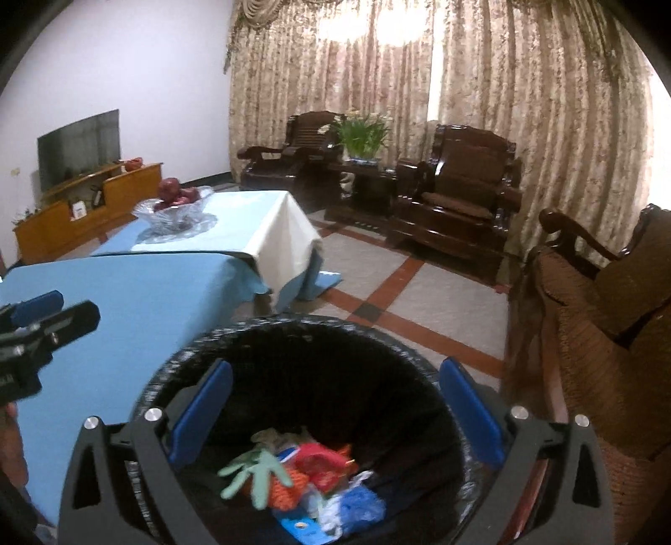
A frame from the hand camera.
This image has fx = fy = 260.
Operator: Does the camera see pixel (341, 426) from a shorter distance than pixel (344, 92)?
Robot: Yes.
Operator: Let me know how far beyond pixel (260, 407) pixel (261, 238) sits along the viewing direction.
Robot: 10.9 inches.
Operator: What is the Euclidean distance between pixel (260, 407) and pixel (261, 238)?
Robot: 16.0 inches.
